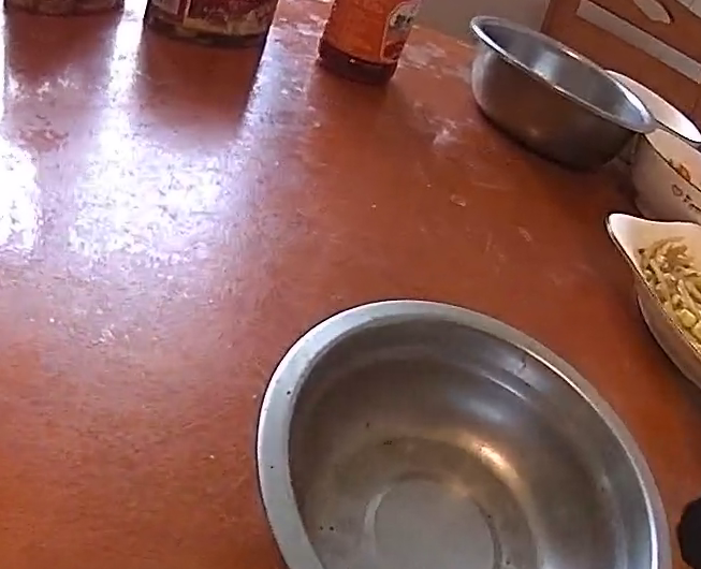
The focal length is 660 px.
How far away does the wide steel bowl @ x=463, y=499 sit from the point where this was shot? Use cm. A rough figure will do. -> 23 centimeters
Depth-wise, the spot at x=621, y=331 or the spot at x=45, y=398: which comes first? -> the spot at x=45, y=398
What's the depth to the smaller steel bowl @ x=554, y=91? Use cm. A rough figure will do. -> 46 centimeters
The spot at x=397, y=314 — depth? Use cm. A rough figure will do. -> 23 centimeters
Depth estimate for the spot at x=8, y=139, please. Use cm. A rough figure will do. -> 31 centimeters
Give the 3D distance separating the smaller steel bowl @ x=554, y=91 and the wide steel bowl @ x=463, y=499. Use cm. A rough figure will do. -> 33 centimeters
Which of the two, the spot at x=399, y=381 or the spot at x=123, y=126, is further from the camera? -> the spot at x=123, y=126
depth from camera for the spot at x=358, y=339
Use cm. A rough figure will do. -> 22 centimeters
